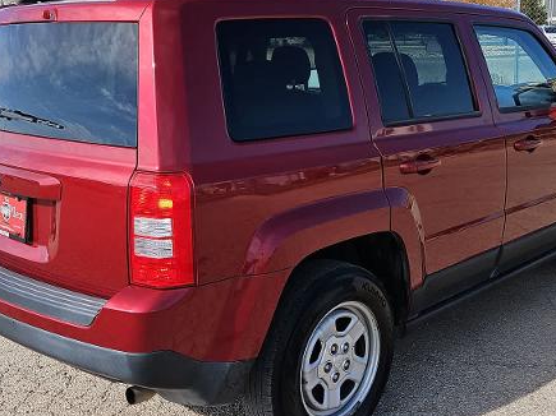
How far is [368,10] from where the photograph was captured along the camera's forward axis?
316 centimetres

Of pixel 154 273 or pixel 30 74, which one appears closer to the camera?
pixel 154 273

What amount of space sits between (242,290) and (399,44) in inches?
59.6

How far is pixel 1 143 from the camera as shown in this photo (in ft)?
9.64

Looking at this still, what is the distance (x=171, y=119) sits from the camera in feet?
7.82

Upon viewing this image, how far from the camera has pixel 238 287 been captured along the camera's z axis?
2.53 m

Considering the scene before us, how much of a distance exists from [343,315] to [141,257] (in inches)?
38.6

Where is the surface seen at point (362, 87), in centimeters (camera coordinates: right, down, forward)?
(37, -52, 302)

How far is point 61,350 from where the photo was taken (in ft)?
8.55

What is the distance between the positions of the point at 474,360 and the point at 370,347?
92cm

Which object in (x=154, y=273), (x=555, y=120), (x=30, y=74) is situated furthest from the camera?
(x=555, y=120)

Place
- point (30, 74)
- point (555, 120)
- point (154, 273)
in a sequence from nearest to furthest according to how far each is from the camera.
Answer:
1. point (154, 273)
2. point (30, 74)
3. point (555, 120)

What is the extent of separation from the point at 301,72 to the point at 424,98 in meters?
0.82

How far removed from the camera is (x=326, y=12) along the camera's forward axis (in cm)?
297

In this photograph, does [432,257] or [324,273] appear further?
[432,257]

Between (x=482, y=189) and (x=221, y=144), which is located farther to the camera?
(x=482, y=189)

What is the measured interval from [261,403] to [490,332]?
192 cm

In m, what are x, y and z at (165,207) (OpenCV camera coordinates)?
(-0.38, 0.00, 2.36)

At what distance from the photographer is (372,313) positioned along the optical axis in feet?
10.1

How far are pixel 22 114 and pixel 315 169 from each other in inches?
48.1

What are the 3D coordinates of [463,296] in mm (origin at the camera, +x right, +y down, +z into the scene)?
(978, 468, 3695)

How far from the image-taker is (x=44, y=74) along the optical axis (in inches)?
110

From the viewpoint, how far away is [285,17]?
9.31 ft
